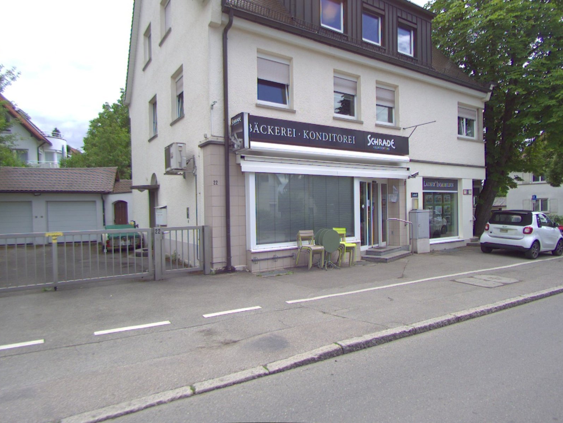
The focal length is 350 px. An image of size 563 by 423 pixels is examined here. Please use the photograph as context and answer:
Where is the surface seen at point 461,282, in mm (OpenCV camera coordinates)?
(3795, 1444, 7452)

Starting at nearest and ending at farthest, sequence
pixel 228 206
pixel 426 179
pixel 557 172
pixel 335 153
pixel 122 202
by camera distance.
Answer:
pixel 228 206, pixel 335 153, pixel 426 179, pixel 122 202, pixel 557 172

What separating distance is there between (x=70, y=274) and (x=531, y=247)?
1507 cm

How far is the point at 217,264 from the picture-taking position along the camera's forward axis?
8.53 metres

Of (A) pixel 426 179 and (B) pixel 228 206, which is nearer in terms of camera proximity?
(B) pixel 228 206

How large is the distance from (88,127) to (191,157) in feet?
128

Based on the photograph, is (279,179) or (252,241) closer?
(252,241)

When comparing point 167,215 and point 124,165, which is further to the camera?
point 124,165

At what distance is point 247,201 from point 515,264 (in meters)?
7.86

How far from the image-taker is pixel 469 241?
1482 cm

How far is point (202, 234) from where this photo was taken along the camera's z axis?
27.4 ft

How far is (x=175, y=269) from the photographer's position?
8084 mm

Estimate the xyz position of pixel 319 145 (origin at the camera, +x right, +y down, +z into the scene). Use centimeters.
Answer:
(110, -184, 1011)

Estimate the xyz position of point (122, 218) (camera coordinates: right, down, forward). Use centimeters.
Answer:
(-784, 32, 1673)

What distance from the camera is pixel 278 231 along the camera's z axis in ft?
30.8

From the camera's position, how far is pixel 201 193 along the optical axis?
8.75 m

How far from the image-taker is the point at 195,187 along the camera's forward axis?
9.10 metres

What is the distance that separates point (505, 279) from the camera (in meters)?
7.93

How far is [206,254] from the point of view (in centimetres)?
841

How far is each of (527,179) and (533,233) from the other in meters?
33.0

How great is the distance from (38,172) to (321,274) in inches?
671

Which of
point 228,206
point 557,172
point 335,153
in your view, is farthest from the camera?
point 557,172

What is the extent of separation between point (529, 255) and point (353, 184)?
20.7 feet
